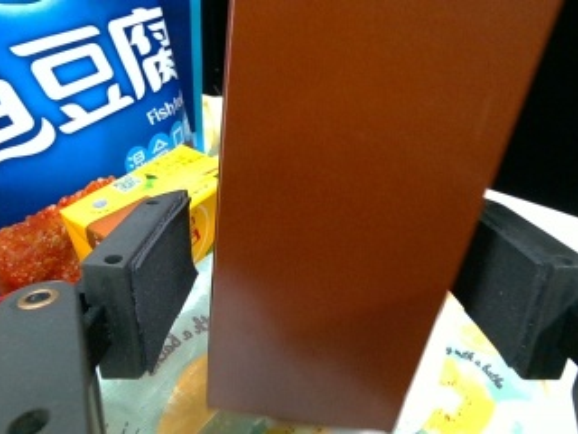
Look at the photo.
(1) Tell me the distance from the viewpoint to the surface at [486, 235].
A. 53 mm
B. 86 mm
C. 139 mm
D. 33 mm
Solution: B.
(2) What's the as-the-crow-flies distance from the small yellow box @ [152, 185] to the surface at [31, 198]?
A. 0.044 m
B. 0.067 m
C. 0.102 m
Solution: A.
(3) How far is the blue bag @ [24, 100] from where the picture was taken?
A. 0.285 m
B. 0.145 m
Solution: B.
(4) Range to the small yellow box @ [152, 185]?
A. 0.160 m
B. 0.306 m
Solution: A.
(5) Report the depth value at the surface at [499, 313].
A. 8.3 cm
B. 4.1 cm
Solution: A.
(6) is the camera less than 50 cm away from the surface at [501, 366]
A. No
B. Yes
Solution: B.
